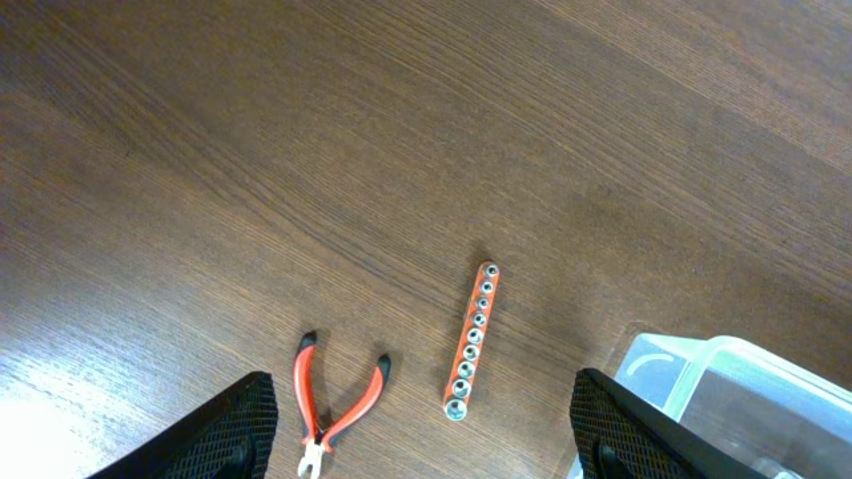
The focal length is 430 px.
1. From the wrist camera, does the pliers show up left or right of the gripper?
Easy: left.
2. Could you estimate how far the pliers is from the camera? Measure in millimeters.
Roughly 325 mm from the viewpoint.
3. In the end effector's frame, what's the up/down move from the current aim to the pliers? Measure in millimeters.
Move 205 mm down.
